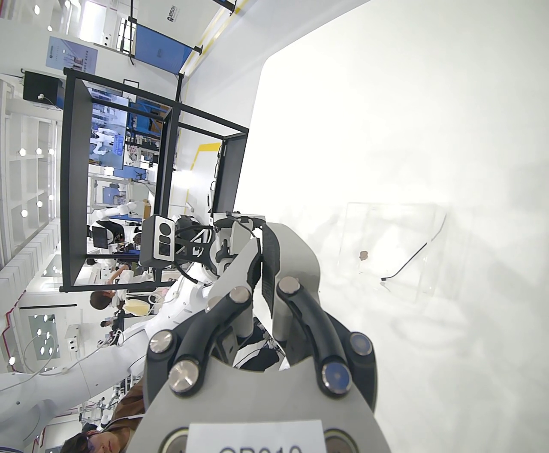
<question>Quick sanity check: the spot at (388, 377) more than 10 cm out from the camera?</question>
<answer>yes</answer>
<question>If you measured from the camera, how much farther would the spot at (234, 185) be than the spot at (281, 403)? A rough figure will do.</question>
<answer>approx. 106 cm</answer>
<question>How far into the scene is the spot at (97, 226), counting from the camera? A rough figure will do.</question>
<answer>approx. 190 cm</answer>
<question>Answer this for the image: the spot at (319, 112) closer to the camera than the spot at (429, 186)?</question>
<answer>no</answer>
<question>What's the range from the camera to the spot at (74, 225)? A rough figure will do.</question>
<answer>approx. 75 cm</answer>
